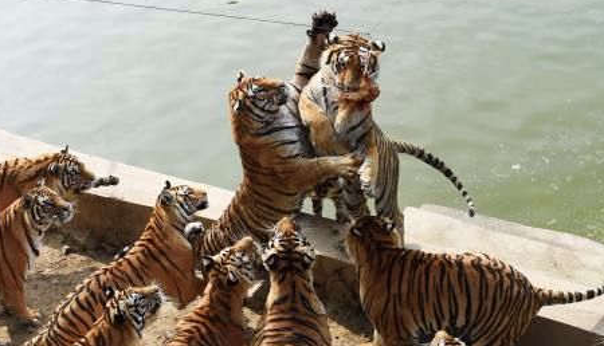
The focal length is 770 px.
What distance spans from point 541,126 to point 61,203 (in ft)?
13.2

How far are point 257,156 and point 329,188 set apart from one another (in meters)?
0.49

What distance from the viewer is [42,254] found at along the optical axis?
4688mm

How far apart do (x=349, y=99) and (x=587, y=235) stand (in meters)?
2.50

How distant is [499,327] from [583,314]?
488 millimetres

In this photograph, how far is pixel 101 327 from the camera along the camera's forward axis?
10.3 ft

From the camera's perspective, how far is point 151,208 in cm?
439

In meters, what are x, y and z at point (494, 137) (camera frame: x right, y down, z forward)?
(1.57, -0.29, 6.22)

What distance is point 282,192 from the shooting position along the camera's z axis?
3.85m

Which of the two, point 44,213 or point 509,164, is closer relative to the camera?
point 44,213

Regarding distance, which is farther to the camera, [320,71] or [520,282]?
[320,71]

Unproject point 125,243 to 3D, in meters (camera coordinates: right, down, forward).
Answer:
(-1.05, 0.42, 4.61)

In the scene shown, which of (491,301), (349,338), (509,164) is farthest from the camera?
(509,164)

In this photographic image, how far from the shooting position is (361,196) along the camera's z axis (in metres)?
3.84

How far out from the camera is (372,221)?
3392mm

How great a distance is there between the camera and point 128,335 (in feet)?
10.4

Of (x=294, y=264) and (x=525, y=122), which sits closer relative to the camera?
(x=294, y=264)

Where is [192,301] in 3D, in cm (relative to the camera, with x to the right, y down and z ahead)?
(-58, 68, 408)

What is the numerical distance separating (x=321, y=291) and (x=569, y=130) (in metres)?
3.17

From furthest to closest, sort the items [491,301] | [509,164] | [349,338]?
[509,164], [349,338], [491,301]

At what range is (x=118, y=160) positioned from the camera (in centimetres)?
647

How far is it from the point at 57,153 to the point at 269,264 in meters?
1.77

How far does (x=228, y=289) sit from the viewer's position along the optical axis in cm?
329
